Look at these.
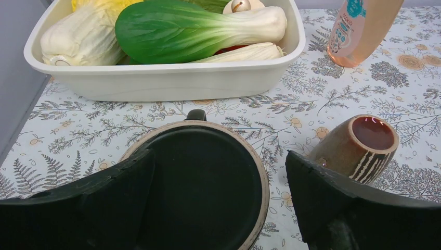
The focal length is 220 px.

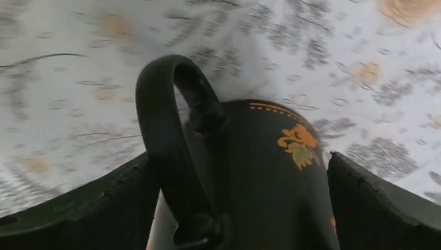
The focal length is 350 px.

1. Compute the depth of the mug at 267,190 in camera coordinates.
5.8 inches
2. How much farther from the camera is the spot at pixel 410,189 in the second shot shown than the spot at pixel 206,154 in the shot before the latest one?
3.8 inches
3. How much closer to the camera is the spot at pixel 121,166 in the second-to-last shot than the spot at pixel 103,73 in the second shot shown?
3.4 inches
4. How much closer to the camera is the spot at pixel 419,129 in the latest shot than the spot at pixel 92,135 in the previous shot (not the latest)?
3.0 inches
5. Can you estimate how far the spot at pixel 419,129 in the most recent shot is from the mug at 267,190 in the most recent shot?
5.2 inches
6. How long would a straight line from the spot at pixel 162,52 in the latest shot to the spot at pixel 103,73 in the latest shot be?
1.4 inches
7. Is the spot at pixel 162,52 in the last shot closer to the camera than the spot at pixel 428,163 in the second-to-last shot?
Yes
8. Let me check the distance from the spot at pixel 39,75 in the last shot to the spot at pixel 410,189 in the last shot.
10.2 inches
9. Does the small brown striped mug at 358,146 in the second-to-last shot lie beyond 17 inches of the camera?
No
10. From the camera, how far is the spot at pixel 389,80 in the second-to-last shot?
13.9 inches
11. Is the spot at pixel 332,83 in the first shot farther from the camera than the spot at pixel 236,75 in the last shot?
Yes
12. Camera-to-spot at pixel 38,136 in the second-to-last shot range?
11.5 inches
